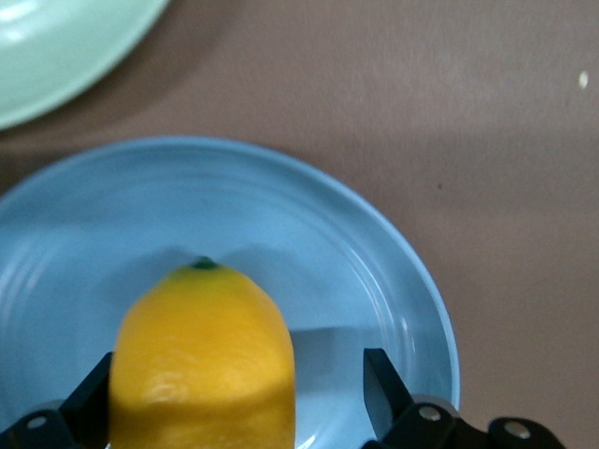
In tool terms, how much left/right and up/down until the tool tip points at the blue plate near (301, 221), in cm? Answer: Right: 2.2 centimetres, then up: 5.6 centimetres.
Determine how far the end effector tips are from the yellow-orange lemon. Answer in cm. Answer: 5.6 centimetres.
